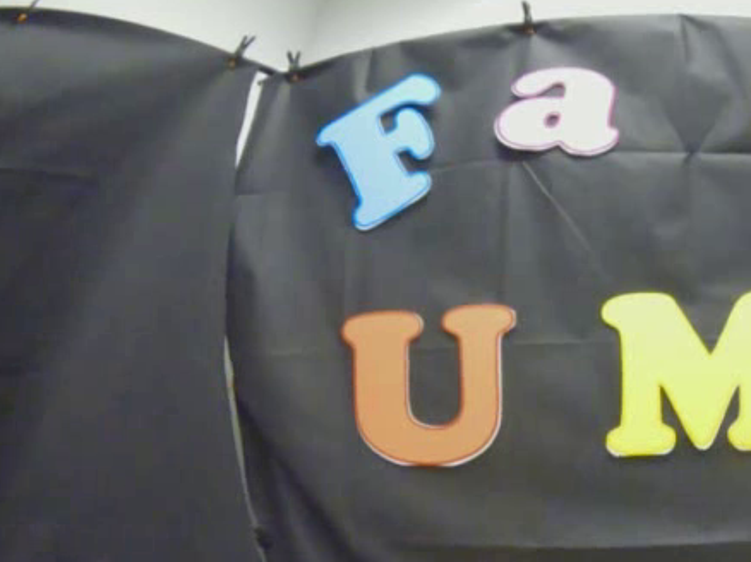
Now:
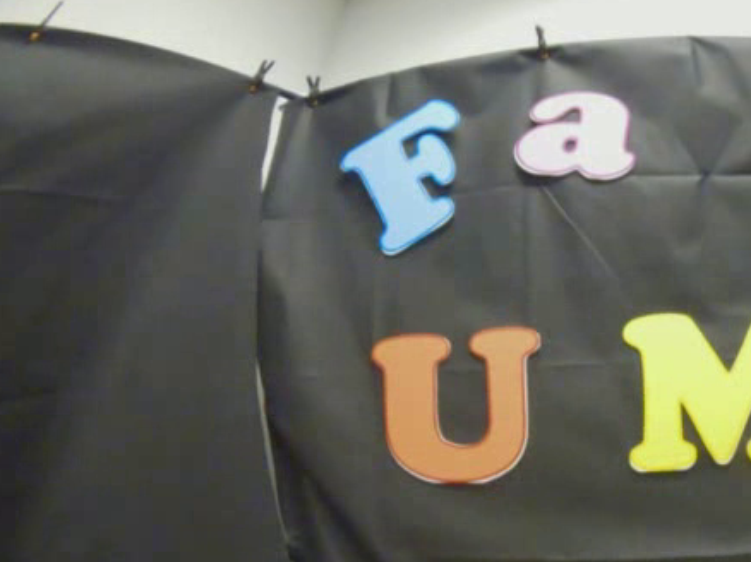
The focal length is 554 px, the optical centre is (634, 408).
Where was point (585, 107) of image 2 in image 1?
[569, 82]
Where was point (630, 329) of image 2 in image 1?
[608, 308]
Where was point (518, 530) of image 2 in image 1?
[489, 515]
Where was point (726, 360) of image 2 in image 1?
[707, 342]
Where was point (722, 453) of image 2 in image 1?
[703, 437]
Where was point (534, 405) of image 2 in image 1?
[507, 385]
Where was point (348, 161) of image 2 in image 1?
[325, 136]
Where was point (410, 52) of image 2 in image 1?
[395, 28]
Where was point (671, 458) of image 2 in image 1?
[649, 442]
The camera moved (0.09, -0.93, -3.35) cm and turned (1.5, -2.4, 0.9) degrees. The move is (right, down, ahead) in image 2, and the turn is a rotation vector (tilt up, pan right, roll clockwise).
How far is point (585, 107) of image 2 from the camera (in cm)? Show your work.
Match in image 1: (569, 82)
Lens distortion: too large to triangulate
Depth by eye ≈ 94.1 cm
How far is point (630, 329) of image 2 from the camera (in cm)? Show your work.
Match in image 1: (608, 308)
Lens distortion: too large to triangulate
Depth by eye ≈ 95.1 cm
